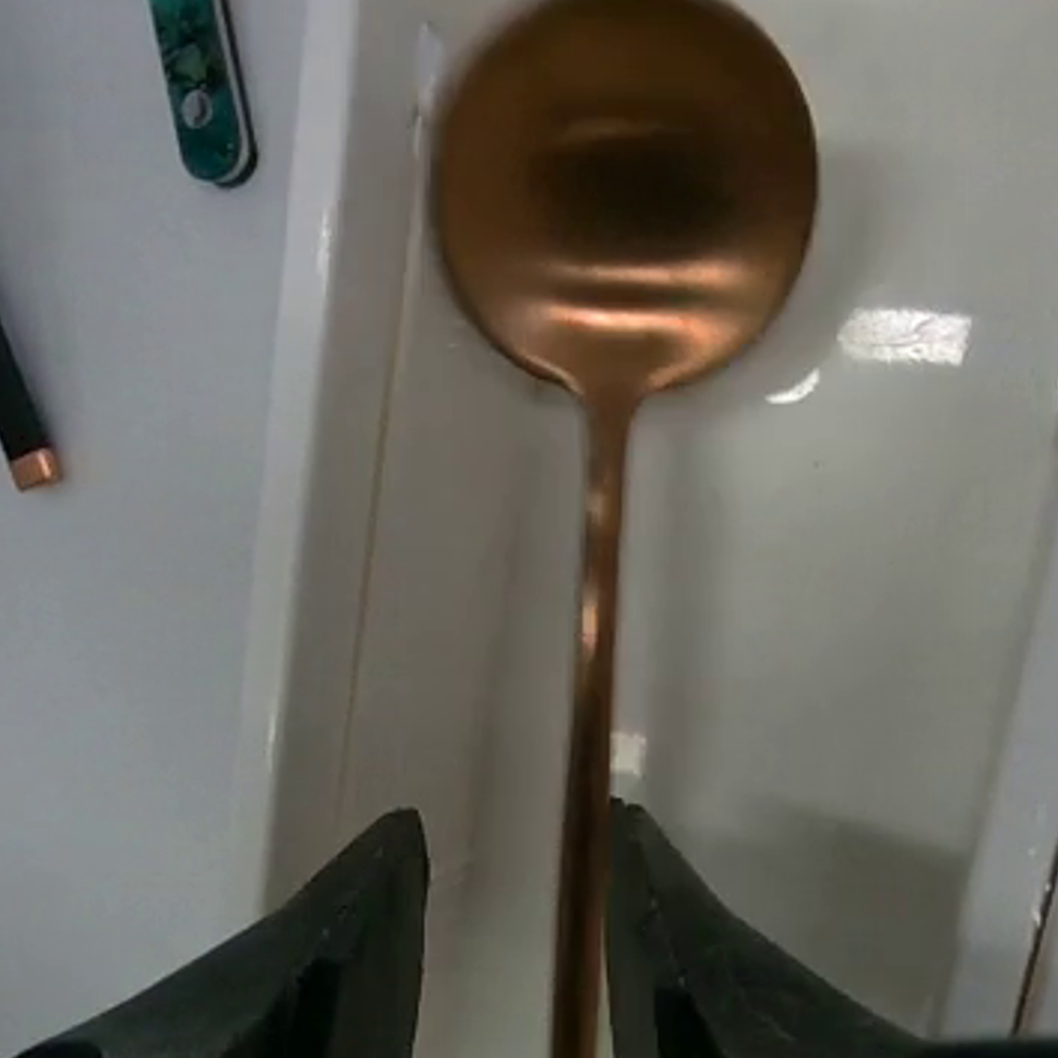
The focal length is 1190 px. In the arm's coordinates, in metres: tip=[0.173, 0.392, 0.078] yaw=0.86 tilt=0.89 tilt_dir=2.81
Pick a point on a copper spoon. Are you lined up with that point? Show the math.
Copper spoon: at (626, 141)
Where the gripper would land, going straight down: (648, 787)
Error right in the image ≈ 0.013 m
Error up in the image ≈ 0.086 m
Image right, in the arm's axes = (cos(yaw), sin(yaw)) = (cos(0.86), sin(0.86)) = (0.652, 0.758)
Image up, in the arm's axes = (-sin(yaw), cos(yaw)) = (-0.758, 0.652)
Move = error right × image right + error up × image up = 0.013 × (0.652, 0.758) + 0.086 × (-0.758, 0.652) = (-0.057, 0.066) m
Goal = tip + move = (0.173, 0.392) + (-0.057, 0.066) = (0.116, 0.458) m
Length of the move = √((-0.057)² + 0.066²) = 0.087 m
Lined up (within 0.02 m)? 0.087 ≥ 0.02, so no
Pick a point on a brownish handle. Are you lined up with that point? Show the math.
Brownish handle: at (587, 784)
Where the gripper would land, going straight down: (648, 787)
Error right in the image ≈ -0.002 m
Error up in the image ≈ 0.002 m
Image right, in the arm's axes = (cos(yaw), sin(yaw)) = (cos(0.86), sin(0.86)) = (0.652, 0.758)
Image up, in the arm's axes = (-sin(yaw), cos(yaw)) = (-0.758, 0.652)
Move = error right × image right + error up × image up = -0.002 × (0.652, 0.758) + 0.002 × (-0.758, 0.652) = (-0.003, 0.000) m
Goal = tip + move = (0.173, 0.392) + (-0.003, 0.000) = (0.170, 0.392) m
Length of the move = √((-0.003)² + 0.000²) = 0.003 m
Lined up (within 0.02 m)? 0.003 < 0.02, so yes
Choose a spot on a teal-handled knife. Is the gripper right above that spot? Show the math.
Teal-handled knife: at (207, 19)
Where the gripper would land, going straight down: (648, 787)
Error right in the image ≈ -0.075 m
Error up in the image ≈ 0.132 m
Image right, in the arm's axes = (cos(yaw), sin(yaw)) = (cos(0.86), sin(0.86)) = (0.652, 0.758)
Image up, in the arm's axes = (-sin(yaw), cos(yaw)) = (-0.758, 0.652)
Move = error right × image right + error up × image up = -0.075 × (0.652, 0.758) + 0.132 × (-0.758, 0.652) = (-0.149, 0.029) m
Goal = tip + move = (0.173, 0.392) + (-0.149, 0.029) = (0.024, 0.421) m
Length of the move = √((-0.149)² + 0.029²) = 0.152 m
Lined up (within 0.02 m)? 0.152 ≥ 0.02, so no
